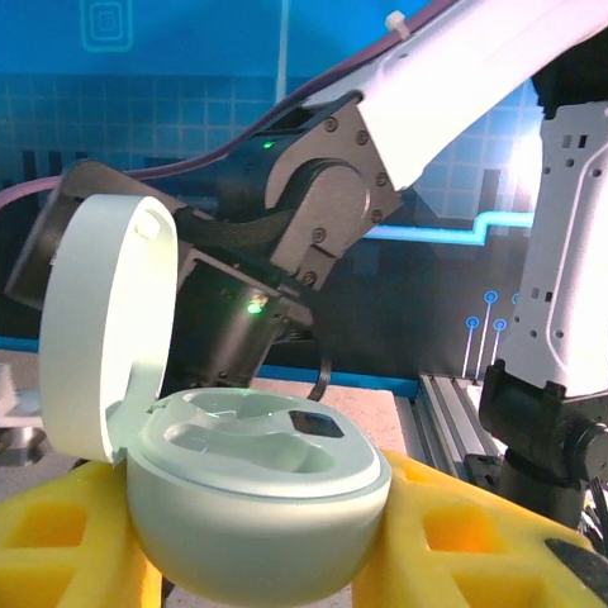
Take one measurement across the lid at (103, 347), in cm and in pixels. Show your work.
Real span: about 3.8 cm
Opposite edges: (90, 458), (122, 195)
Span in the image = sqrt((122 - 90)^2 + (458 - 195)^2) = 265 px
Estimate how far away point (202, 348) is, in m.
0.227
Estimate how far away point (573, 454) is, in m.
0.345
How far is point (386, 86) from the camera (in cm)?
23.1
